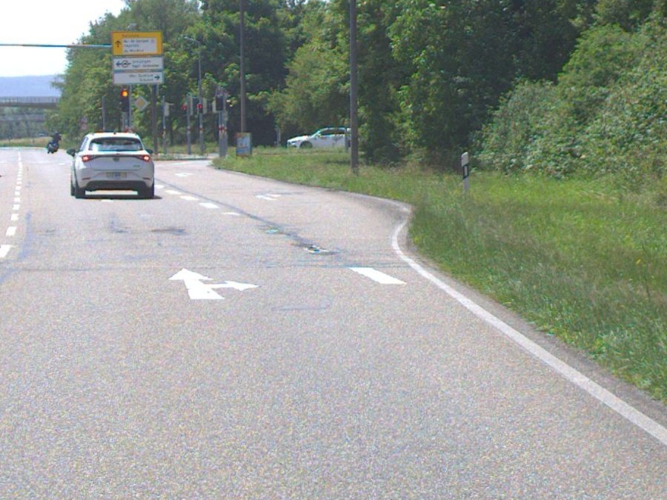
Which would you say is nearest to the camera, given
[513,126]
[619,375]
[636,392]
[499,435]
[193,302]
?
[499,435]

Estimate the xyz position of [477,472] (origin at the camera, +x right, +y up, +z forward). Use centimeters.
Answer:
(62, -96, 1104)

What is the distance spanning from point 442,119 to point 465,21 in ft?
11.9

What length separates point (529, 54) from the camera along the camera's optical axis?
246 feet

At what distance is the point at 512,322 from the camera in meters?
19.1

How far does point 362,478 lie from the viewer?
35.6ft

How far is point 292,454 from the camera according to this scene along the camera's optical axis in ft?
38.5

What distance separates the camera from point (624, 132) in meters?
56.0

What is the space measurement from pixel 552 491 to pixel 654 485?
424 millimetres

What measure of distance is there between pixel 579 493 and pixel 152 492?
176 centimetres

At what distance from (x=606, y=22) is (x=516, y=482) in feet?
187

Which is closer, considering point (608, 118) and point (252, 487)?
point (252, 487)

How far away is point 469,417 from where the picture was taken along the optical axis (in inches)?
517

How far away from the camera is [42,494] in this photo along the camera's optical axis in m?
10.5

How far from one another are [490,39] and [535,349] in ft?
203

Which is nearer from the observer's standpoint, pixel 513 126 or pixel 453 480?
pixel 453 480

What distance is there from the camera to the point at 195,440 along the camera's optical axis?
1220cm

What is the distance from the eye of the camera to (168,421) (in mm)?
12920

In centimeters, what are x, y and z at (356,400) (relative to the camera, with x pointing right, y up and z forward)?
(12, -82, 1392)

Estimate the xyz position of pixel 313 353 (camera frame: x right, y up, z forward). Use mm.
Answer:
(-132, -677, 16753)

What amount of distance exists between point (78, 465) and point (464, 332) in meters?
7.36

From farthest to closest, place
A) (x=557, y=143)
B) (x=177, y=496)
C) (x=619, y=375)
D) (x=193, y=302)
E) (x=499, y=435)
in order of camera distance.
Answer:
(x=557, y=143) → (x=193, y=302) → (x=619, y=375) → (x=499, y=435) → (x=177, y=496)
